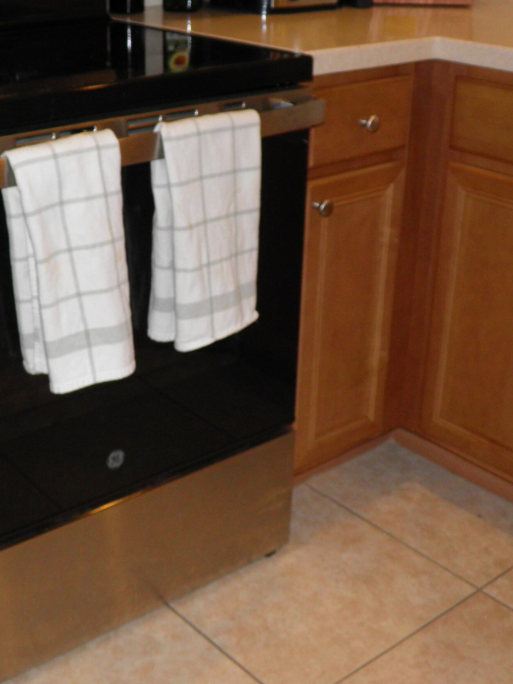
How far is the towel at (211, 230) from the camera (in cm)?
146.8
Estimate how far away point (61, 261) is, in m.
1.32
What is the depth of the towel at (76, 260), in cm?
134.3
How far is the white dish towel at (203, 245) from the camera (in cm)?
146.8
